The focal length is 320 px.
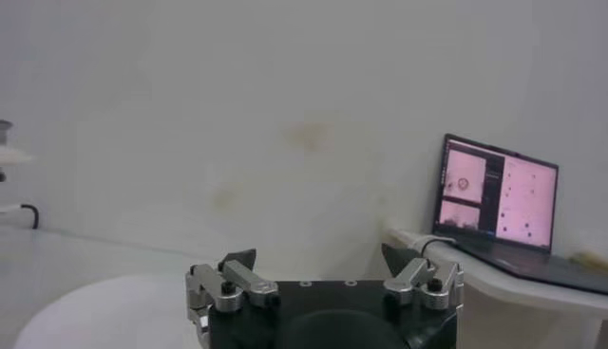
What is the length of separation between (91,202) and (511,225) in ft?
3.129

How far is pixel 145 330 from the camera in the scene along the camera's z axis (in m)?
0.397

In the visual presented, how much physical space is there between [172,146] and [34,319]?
1.313 ft

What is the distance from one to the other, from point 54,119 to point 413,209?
0.801m

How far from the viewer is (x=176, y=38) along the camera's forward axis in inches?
26.06

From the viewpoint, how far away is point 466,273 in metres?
0.465

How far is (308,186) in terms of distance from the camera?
2.350 feet

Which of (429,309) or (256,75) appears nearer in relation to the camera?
(429,309)

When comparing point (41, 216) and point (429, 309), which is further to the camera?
point (41, 216)

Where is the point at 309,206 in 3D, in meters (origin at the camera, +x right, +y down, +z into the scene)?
(0.004, 0.064, 0.720)

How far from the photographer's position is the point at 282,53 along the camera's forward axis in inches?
27.09

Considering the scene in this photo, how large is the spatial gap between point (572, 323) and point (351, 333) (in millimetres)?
942

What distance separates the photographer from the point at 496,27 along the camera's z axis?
76.3cm

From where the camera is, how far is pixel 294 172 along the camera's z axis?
710 millimetres

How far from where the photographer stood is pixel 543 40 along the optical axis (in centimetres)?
78.9

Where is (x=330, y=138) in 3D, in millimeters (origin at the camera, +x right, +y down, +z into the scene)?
(51, -89, 717)

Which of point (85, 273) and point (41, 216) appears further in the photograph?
point (41, 216)
